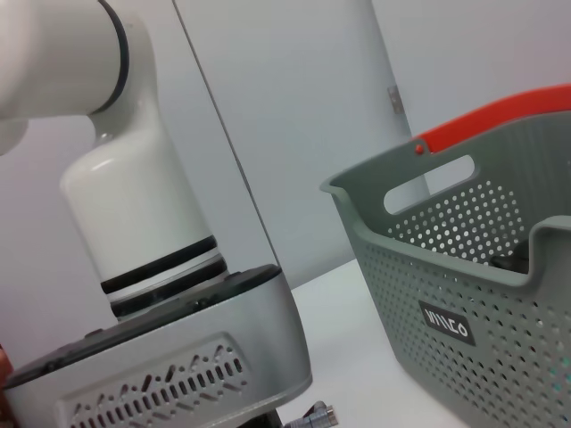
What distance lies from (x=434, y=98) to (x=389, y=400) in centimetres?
44.9

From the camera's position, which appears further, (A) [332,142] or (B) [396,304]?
(A) [332,142]

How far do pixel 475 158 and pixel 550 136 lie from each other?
0.075 meters

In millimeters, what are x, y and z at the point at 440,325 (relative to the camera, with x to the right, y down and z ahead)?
(104, 75, 377)

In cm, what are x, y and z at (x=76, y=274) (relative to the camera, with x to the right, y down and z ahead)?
(-29.2, 7.7, 74.1)

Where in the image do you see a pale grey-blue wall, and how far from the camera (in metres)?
(285, 107), 0.780 metres

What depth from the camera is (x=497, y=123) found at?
55.7 centimetres

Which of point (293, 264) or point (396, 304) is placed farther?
point (293, 264)

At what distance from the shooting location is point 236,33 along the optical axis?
0.740 m

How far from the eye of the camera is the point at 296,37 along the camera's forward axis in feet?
2.503

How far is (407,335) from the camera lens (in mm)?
446

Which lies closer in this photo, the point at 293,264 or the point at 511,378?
the point at 511,378

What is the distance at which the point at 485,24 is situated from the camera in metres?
0.660

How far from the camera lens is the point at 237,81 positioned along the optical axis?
29.68 inches

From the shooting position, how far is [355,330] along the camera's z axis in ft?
2.024

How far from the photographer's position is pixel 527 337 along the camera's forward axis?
0.294m

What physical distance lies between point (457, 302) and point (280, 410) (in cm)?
25.7

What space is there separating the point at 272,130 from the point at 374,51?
0.190 metres
